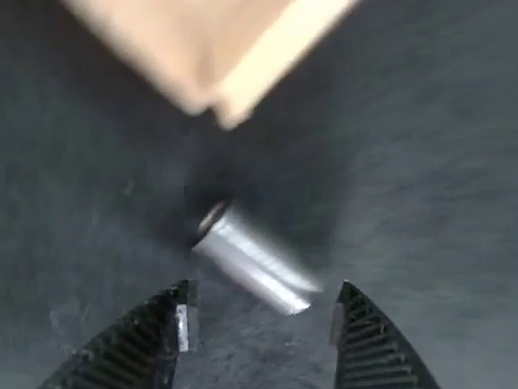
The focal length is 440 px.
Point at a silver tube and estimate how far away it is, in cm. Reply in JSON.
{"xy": [250, 257], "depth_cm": 12.9}
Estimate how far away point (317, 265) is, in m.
0.14
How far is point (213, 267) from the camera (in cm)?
13.9
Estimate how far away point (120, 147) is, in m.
0.12
